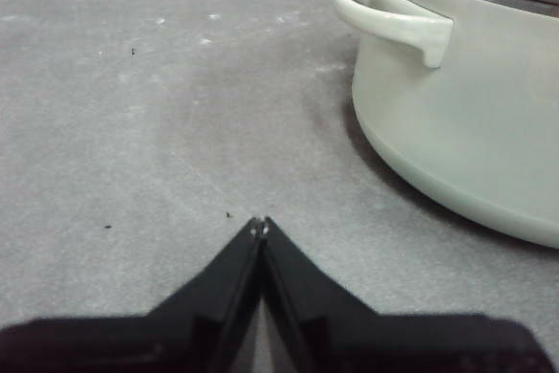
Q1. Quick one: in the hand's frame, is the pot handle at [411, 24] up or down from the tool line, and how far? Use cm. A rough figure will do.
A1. Go 5 cm up.

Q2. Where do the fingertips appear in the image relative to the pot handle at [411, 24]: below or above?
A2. The fingertips appear below the pot handle at [411, 24] in the image.

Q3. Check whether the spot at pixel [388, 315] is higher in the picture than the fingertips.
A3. No.

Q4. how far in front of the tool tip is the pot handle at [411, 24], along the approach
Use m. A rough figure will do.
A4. The pot handle at [411, 24]: 0.09 m.

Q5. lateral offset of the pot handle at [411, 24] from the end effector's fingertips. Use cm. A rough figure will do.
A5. It's 7 cm right.

